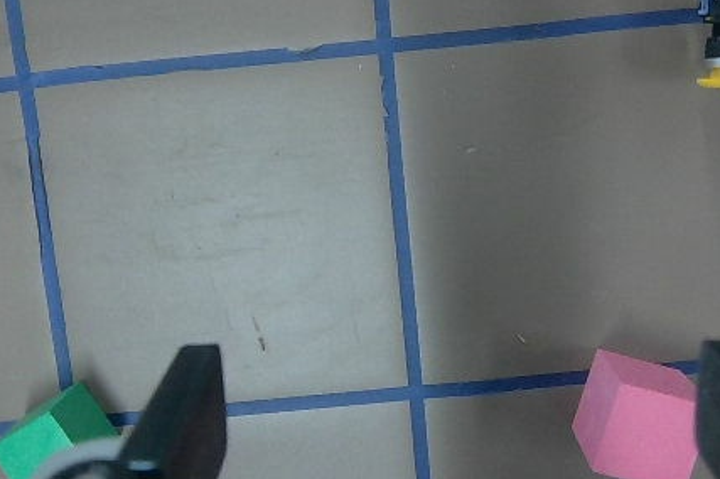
- EE-frame vertical error the green cube @ (x=69, y=420) (meters): 0.19 down
- lens-to-green cube @ (x=69, y=420) distance (meters): 0.50
- the pink cube @ (x=634, y=412) range from camera (meters): 0.47
- the pink cube @ (x=634, y=412) in-plane fingertip correction (meters): 0.12 to the right, then 0.17 down
